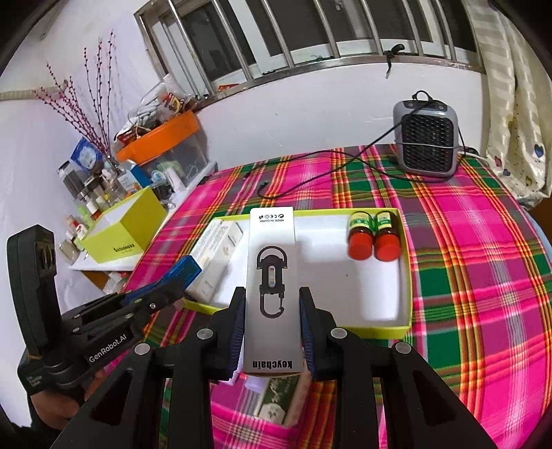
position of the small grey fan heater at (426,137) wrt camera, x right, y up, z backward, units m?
(0.245, 0.160, -0.250)
